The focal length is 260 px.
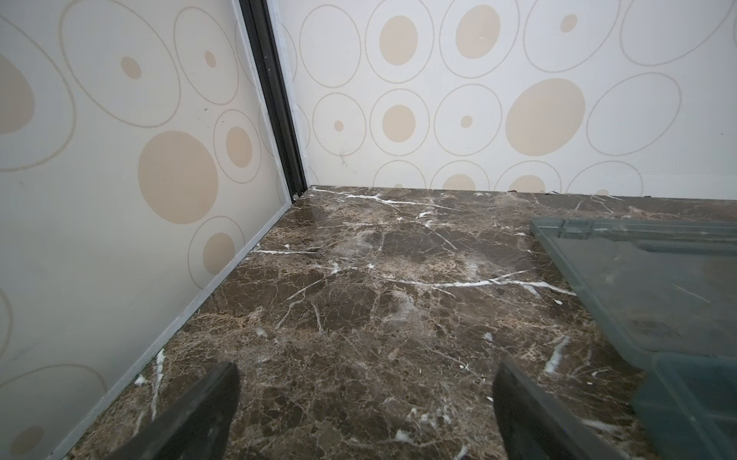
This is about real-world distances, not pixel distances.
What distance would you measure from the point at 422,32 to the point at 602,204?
351mm

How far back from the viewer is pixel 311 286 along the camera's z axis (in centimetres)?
29.2

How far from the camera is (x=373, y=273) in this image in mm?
299

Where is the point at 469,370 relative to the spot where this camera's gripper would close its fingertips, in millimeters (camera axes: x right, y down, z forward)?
(82, 53, 109)

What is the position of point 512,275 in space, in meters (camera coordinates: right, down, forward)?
(0.158, 0.046, 0.279)

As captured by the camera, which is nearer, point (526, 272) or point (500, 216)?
point (526, 272)

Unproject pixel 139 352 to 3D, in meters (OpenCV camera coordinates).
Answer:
(-0.242, 0.123, 0.275)

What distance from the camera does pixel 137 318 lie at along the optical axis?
0.904 ft

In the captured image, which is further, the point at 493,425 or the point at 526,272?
the point at 526,272

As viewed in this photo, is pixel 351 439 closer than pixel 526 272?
Yes

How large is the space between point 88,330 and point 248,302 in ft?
0.441

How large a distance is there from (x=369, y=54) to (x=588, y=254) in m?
0.394

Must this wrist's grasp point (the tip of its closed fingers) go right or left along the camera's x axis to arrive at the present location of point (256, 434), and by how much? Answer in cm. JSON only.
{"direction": "left", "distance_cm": 7.6}

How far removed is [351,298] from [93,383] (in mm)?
247

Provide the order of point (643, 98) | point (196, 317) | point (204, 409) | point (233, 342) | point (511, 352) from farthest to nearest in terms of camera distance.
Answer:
point (643, 98)
point (196, 317)
point (233, 342)
point (511, 352)
point (204, 409)

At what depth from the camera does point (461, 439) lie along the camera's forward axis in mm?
169

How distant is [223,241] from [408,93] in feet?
1.196

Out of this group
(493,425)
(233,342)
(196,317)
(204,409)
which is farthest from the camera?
(196,317)

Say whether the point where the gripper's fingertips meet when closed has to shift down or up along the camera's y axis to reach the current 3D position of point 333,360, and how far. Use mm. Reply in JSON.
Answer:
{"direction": "down", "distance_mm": 53}

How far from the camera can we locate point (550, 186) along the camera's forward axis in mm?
444

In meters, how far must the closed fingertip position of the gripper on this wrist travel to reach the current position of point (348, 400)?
0.122

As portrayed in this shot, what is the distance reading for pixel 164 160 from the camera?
0.297 metres

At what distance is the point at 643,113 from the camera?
36.8cm

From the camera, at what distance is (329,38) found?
1.348 ft

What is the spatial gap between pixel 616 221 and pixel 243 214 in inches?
20.62

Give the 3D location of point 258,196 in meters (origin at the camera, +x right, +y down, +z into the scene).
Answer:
(-0.192, -0.054, 0.460)

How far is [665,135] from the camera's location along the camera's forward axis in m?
0.374
